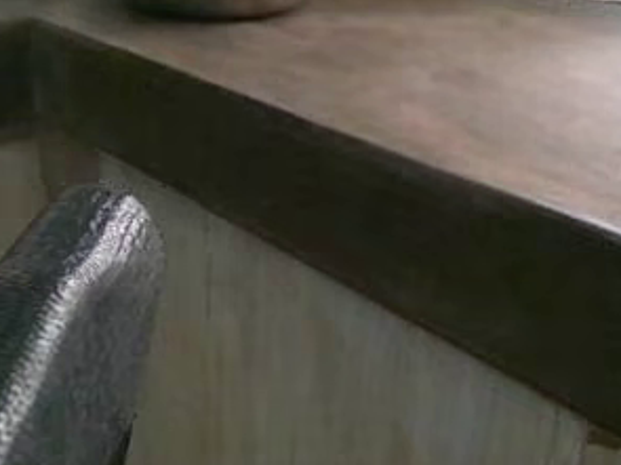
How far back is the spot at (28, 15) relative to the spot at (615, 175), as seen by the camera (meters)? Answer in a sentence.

The spot at (28, 15) is farther by 0.24 m.

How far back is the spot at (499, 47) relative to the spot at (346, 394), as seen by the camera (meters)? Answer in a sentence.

The spot at (499, 47) is farther by 0.07 m.

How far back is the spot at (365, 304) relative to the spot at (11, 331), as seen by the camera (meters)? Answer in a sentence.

The spot at (365, 304) is farther by 0.37 m.

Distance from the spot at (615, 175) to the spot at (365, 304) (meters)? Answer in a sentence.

The distance is about 0.14 m.

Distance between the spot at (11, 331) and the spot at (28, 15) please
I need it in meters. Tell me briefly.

~0.57 m

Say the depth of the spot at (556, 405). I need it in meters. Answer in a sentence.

The camera is 0.36 m from the spot at (556, 405).

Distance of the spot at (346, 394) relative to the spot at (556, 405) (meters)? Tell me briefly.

Best guess: 0.15 m.

